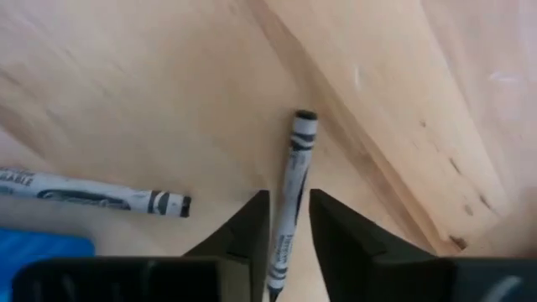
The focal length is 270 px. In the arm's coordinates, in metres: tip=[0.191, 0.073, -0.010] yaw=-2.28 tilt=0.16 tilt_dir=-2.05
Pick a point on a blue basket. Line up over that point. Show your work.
Blue basket: at (27, 247)
Spot straight below the gripper: (292, 198)
Error right in the picture ~ -0.092 m
Error up in the picture ~ -0.006 m
Picture right, in the arm's axes = (cos(yaw), sin(yaw)) = (cos(-2.28), sin(-2.28)) = (-0.651, -0.759)
Picture up, in the arm's axes = (-sin(yaw), cos(yaw)) = (0.759, -0.651)
Move = error right * picture right + error up * picture up = -0.092 * (-0.651, -0.759) + (-0.006) * (0.759, -0.651) = (0.055, 0.074) m
New position = tip + move = (0.191, 0.073) + (0.055, 0.074) = (0.246, 0.147) m
Length of the move = sqrt(0.055**2 + 0.074**2) = 0.092 m
Lined up before the move (within 0.02 m)? 0.092 >= 0.02, so no
